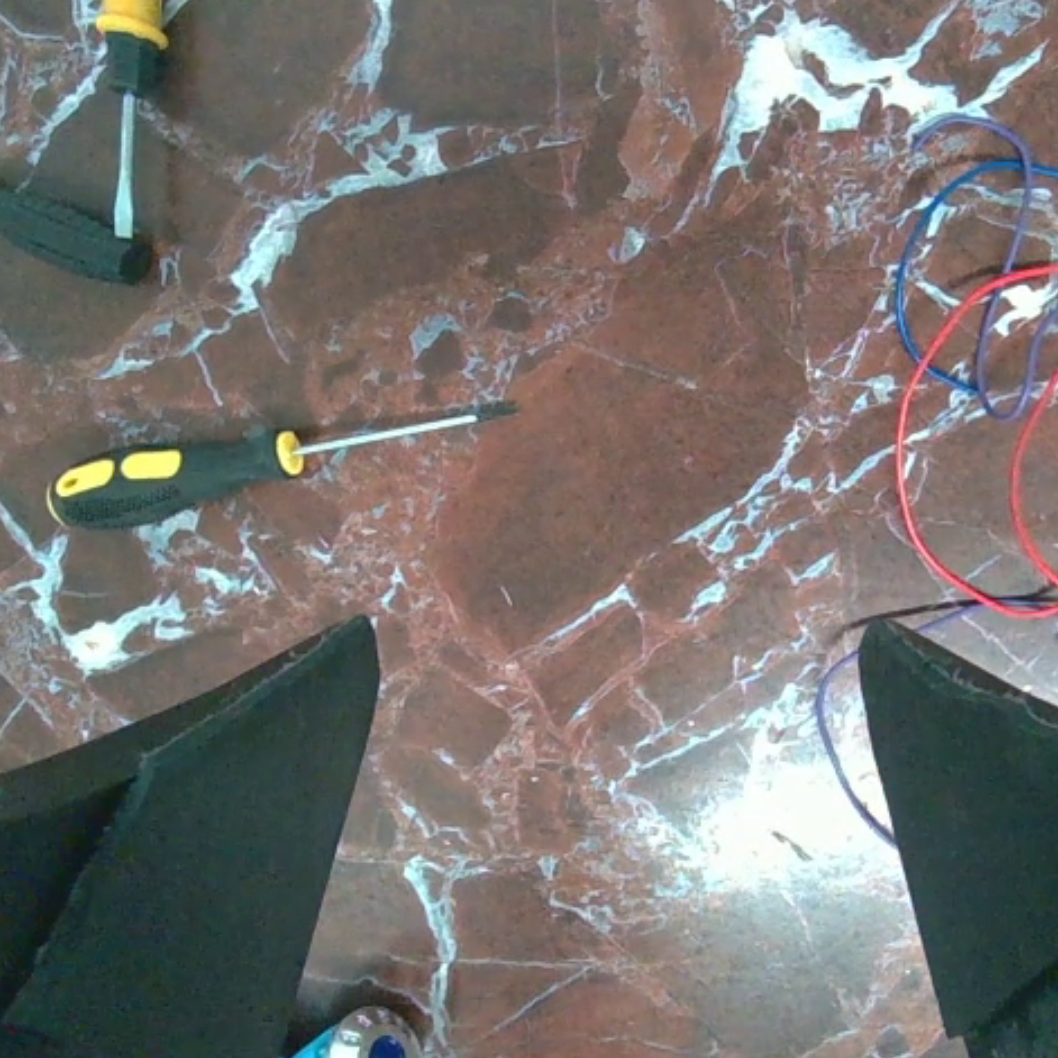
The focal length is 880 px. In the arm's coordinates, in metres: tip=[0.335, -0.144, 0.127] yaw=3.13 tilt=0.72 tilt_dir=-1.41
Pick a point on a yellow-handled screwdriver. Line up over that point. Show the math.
Yellow-handled screwdriver: pixel (131, 14)
Spot straight below the gripper: (662, 509)
Error right in the picture: about -0.162 m
Error up in the picture: about 0.150 m
Picture right, in the arm's axes = (cos(yaw), sin(yaw)) = (cos(3.13), sin(3.13)) = (-1.000, 0.012)
Picture up, in the arm's axes = (-sin(yaw), cos(yaw)) = (-0.012, -1.000)
Move = error right * picture right + error up * picture up = -0.162 * (-1.000, 0.012) + 0.150 * (-0.012, -1.000) = (0.160, -0.152) m
New position = tip + move = (0.335, -0.144) + (0.160, -0.152) = (0.495, -0.296) m
Distance to move = sqrt(0.160^2 + (-0.152)^2) = 0.221 m
Already lined up (within 0.02 m)? 0.221 >= 0.02, so no
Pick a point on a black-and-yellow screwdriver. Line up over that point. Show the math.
Black-and-yellow screwdriver: pixel (131, 486)
Spot straight below the gripper: (662, 509)
Error right in the picture: about -0.168 m
Error up in the picture: about 0.007 m
Picture right, in the arm's axes = (cos(yaw), sin(yaw)) = (cos(3.13), sin(3.13)) = (-1.000, 0.012)
Picture up, in the arm's axes = (-sin(yaw), cos(yaw)) = (-0.012, -1.000)
Move = error right * picture right + error up * picture up = -0.168 * (-1.000, 0.012) + 0.007 * (-0.012, -1.000) = (0.168, -0.009) m
New position = tip + move = (0.335, -0.144) + (0.168, -0.009) = (0.503, -0.153) m
Distance to move = sqrt(0.168^2 + (-0.009)^2) = 0.168 m
Already lined up (within 0.02 m)? 0.168 >= 0.02, so no
